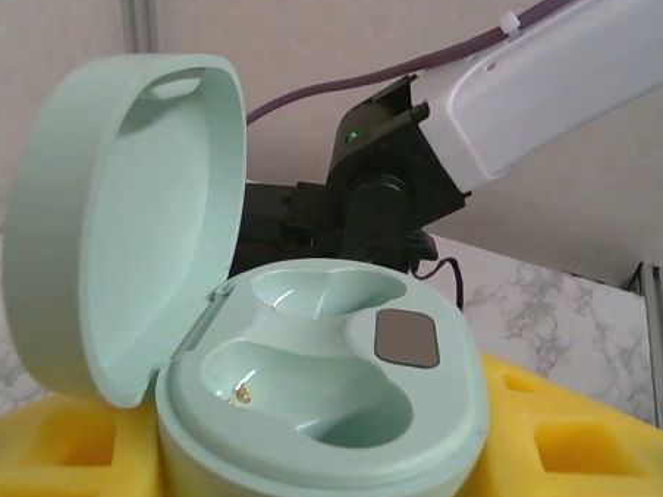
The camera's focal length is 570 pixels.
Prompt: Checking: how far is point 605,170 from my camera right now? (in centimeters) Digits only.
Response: 67.8

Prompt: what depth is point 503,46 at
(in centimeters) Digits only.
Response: 27.2

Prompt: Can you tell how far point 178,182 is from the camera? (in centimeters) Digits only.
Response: 9.0

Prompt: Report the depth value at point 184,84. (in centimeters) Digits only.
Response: 7.5

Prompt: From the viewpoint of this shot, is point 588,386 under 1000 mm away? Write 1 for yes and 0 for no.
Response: 1

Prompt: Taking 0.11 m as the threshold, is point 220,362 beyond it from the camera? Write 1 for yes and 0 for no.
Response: 0

